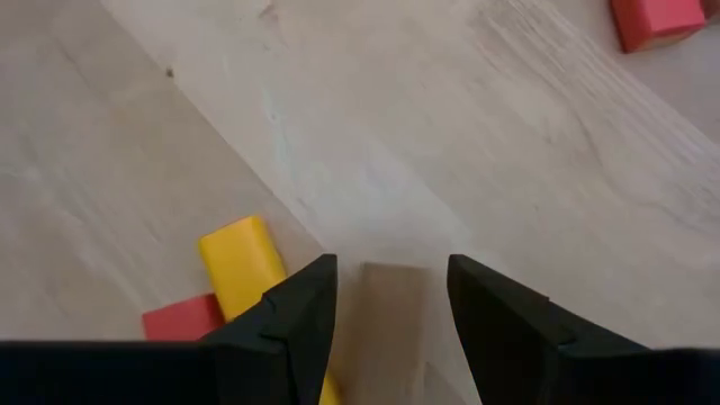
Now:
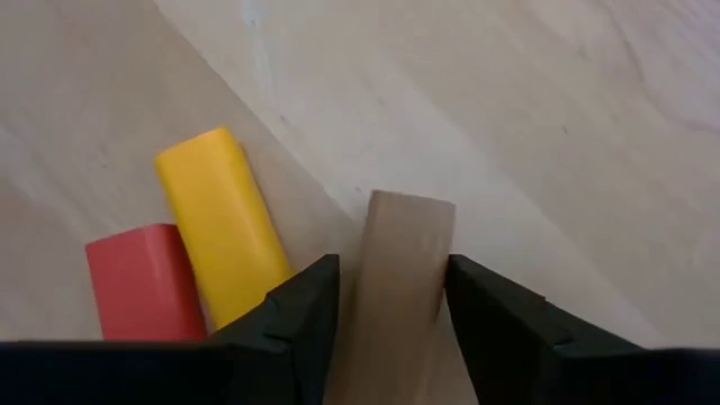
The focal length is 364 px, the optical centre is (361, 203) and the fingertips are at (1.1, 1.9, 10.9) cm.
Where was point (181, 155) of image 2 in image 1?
[221, 239]
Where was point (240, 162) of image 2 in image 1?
[268, 242]
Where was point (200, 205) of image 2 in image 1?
[232, 271]
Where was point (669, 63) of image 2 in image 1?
[622, 149]
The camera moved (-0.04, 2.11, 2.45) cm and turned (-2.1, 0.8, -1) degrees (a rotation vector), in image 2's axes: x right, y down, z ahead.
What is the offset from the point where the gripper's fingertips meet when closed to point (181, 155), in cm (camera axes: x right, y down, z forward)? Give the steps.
Same point in image 1: (221, 239)
Lens distortion: small
With the camera's turn undone = (221, 239) rotated by (2.1, -0.8, 1) degrees = (215, 223)
Shift in y = 223 - 155 = 68 px
Pixels from centre = 223 - 203 = 20 px
Depth = (focal length × move down - pixels from centre × move ahead) / shift = (364 × 2.11 - 20 × 2.45) / 68 = (768.04 - 49) / 68 = 719.04 / 68 = 10.6 cm
Right of the camera = (x - centre x) × depth / focal length = (181 - 361) × 10.6 / 364 = -5.2 cm
Down from the camera = (y - centre y) × depth / focal length = (155 - 203) × 10.6 / 364 = -1.4 cm
Offset = (right, down, depth) - fingertips = (-5.2, -1.4, 10.6) - (1.1, 1.9, 10.9) = (-6.3, -3.3, -0.3) cm
Between the fingers? no
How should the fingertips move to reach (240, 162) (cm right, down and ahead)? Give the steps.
Same point in image 1: (268, 242)
Lens distortion: small
With the camera's turn undone = (268, 242) rotated by (2.1, -0.8, 1) degrees = (262, 227)
Shift in y = 227 - 162 = 65 px
Pixels from centre = 227 - 203 = 24 px
Depth = (focal length × move down - pixels from centre × move ahead) / shift = (364 × 2.11 - 24 × 2.45) / 65 = (768.04 - 58.8) / 65 = 709.24 / 65 = 10.9 cm
Right of the camera = (x - centre x) × depth / focal length = (240 - 361) × 10.9 / 364 = -3.6 cm
Down from the camera = (y - centre y) × depth / focal length = (162 - 203) × 10.9 / 364 = -1.2 cm
Offset = (right, down, depth) - fingertips = (-3.6, -1.2, 10.9) - (1.1, 1.9, 10.9) = (-4.7, -3.1, 0.0) cm
Between the fingers? no
